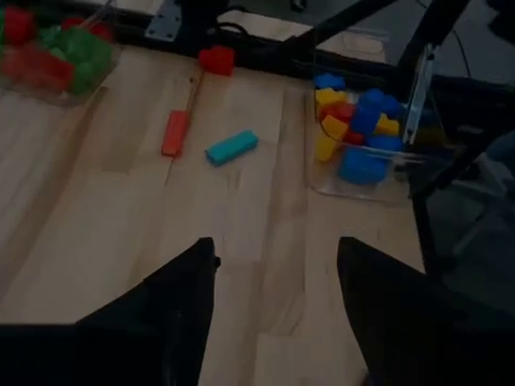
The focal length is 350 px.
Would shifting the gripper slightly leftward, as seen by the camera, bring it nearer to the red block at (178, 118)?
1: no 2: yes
2
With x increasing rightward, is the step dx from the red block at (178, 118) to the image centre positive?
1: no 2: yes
2
